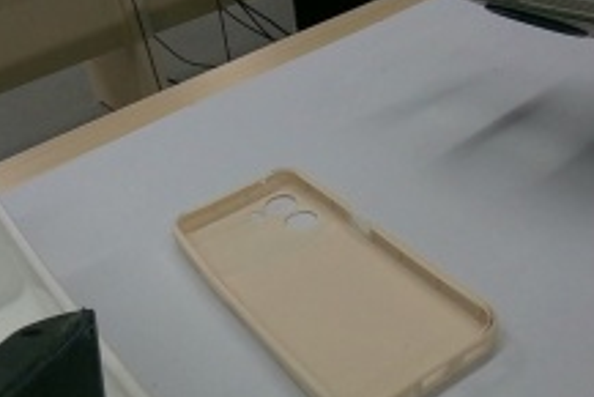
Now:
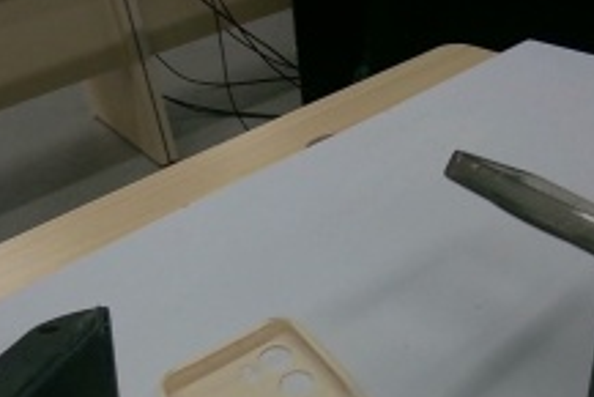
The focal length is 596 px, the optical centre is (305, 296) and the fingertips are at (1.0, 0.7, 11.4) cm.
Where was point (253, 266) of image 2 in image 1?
[256, 141]
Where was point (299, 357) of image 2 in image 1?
[303, 201]
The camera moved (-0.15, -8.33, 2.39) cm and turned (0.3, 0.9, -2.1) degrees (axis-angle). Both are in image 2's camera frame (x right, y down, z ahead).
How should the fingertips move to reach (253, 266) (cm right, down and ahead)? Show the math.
Match in image 1: (256, 141)
Lens distortion: small
With the camera's turn undone = (256, 141) rotated by (-0.3, -0.9, 2.1) degrees = (252, 142)
Parallax in y = 142 - 266 = -124 px
Pixels from centre = 142 - 296 = -154 px
Depth = (focal length * move down - pixels from centre * move ahead) / parallax = (596 * (-8.33) - (-154) * 2.39) / (-124) = (-4964.68 - (-368.06)) / (-124) = -4596.62 / (-124) = 37.1 cm
Right of the camera = (x - centre x) * depth / focal length = (253 - 305) * 37.1 / 596 = -3.2 cm
Down from the camera = (y - centre y) * depth / focal length = (266 - 296) * 37.1 / 596 = -1.9 cm
From the fingertips = (right, down, depth) - fingertips = (-3.2, -1.9, 37.1) - (1.0, 0.7, 11.4) = (-4.2, -2.6, 25.7) cm
Between the fingers? no
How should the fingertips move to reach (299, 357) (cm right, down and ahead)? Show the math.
Match in image 1: (303, 201)
Lens distortion: small
With the camera's turn undone = (303, 201) rotated by (-0.3, -0.9, 2.1) degrees = (297, 204)
Parallax in y = 204 - 357 = -153 px
Pixels from centre = 204 - 296 = -92 px
Depth = (focal length * move down - pixels from centre * move ahead) / parallax = (596 * (-8.33) - (-92) * 2.39) / (-153) = (-4964.68 - (-219.88)) / (-153) = -4744.8 / (-153) = 31.0 cm
Right of the camera = (x - centre x) * depth / focal length = (299 - 305) * 31.0 / 596 = -0.3 cm
Down from the camera = (y - centre y) * depth / focal length = (357 - 296) * 31.0 / 596 = 3.2 cm
From the fingertips = (right, down, depth) - fingertips = (-0.3, 3.2, 31.0) - (1.0, 0.7, 11.4) = (-1.3, 2.5, 19.6) cm
Between the fingers? no
